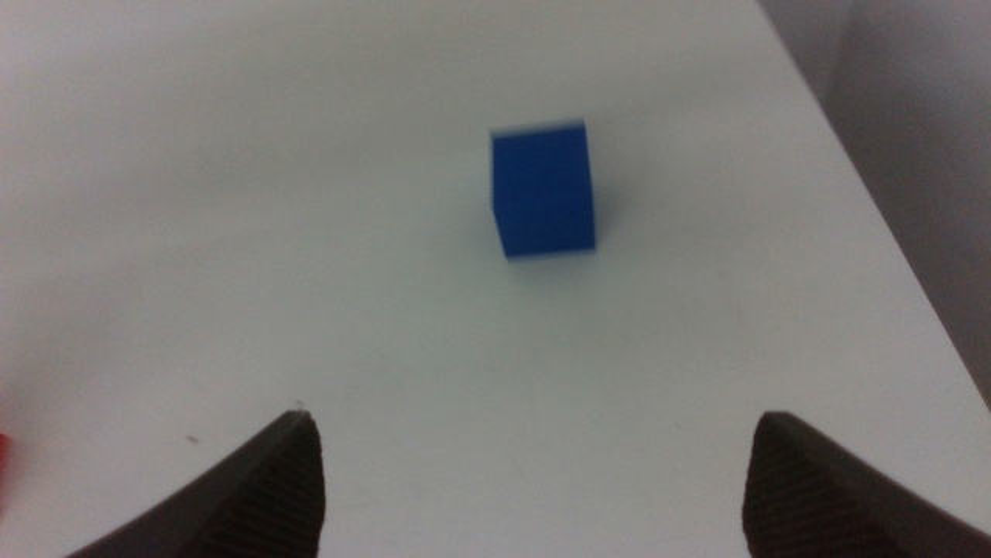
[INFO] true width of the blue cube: 47 mm
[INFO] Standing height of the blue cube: 50 mm
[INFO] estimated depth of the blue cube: 337 mm
